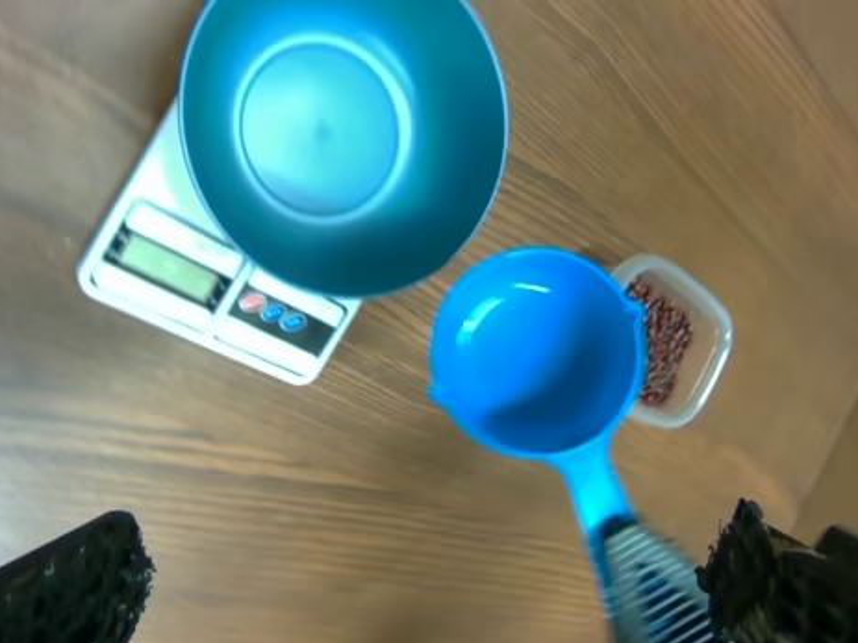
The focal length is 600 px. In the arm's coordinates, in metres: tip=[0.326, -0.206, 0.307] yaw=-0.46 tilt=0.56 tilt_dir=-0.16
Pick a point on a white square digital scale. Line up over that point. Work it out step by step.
White square digital scale: pixel (167, 271)
Where the gripper would land: (171, 257)
Offset right in the picture ≈ -0.003 m
Offset up in the picture ≈ -0.007 m
Picture right, in the arm's axes = (cos(yaw), sin(yaw)) = (cos(-0.46), sin(-0.46)) = (0.896, -0.444)
Picture up, in the arm's axes = (-sin(yaw), cos(yaw)) = (0.444, 0.896)
Move = offset right * picture right + offset up * picture up = -0.003 * (0.896, -0.444) + (-0.007) * (0.444, 0.896) = (-0.006, -0.005) m
Goal = tip + move = (0.326, -0.206) + (-0.006, -0.005) = (0.320, -0.211) m
Length of the move = sqrt((-0.006)^2 + (-0.005)^2) = 0.008 m
Lined up already (within 0.02 m)? 0.008 < 0.02, so yes
